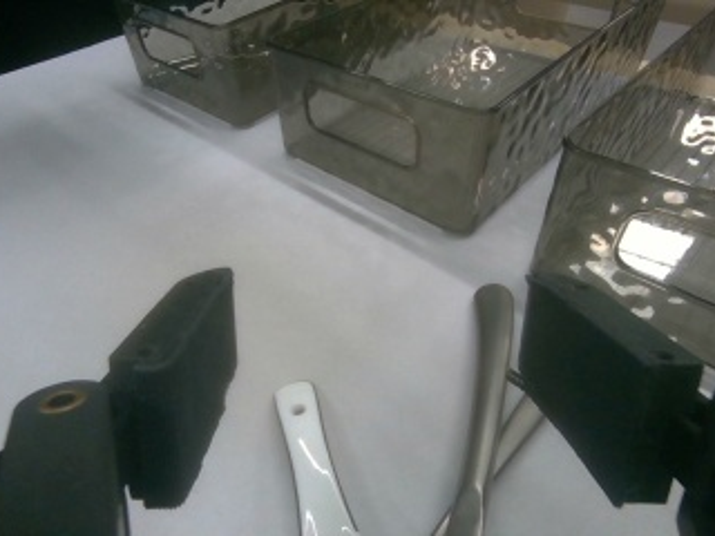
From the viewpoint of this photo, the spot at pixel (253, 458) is 18.8 centimeters away.
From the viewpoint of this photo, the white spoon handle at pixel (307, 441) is 18.9 centimeters away.
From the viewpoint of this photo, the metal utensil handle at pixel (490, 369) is 20.6 centimeters away.
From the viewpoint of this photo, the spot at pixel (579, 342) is 8.3 centimeters away.
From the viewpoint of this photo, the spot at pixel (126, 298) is 24.9 centimeters away.
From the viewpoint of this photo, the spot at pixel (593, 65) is 30.3 centimeters away.
